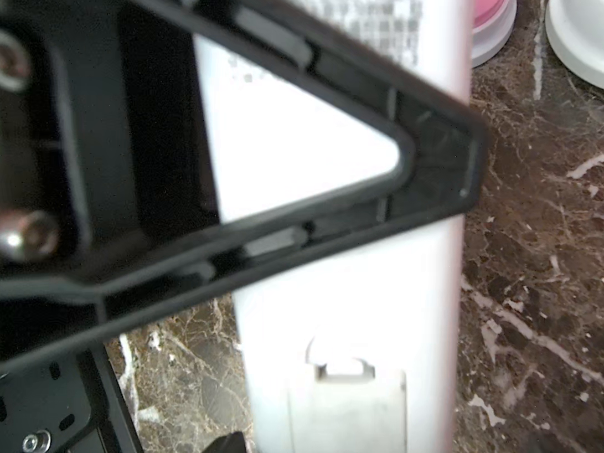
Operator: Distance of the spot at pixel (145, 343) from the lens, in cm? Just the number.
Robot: 27
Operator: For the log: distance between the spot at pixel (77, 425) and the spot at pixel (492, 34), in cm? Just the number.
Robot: 35
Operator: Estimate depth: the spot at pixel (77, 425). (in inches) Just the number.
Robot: 10
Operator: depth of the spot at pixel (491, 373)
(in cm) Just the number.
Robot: 18
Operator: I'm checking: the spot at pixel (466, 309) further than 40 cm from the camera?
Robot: No.
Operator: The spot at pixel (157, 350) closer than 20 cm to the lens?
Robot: No.
